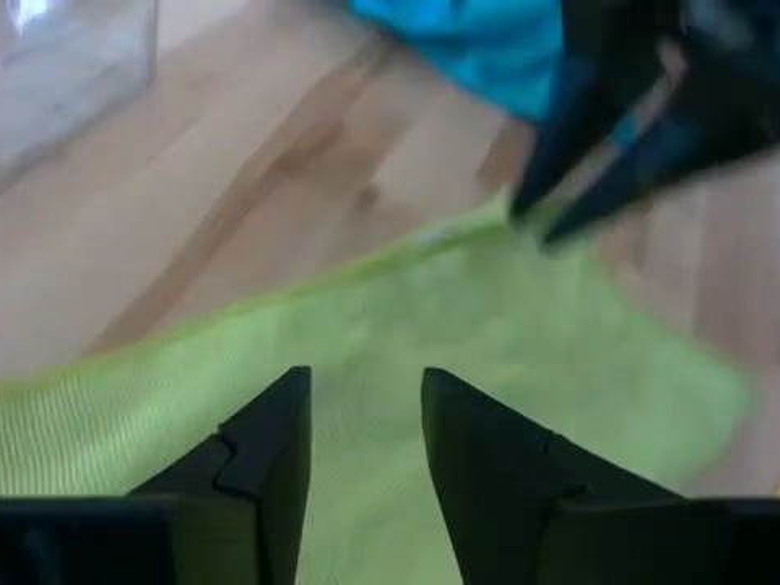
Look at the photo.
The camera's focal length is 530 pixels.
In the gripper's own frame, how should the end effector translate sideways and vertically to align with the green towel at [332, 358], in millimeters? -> left by 6 millimeters, then down by 37 millimeters
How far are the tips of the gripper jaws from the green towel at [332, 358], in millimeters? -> 96 millimeters
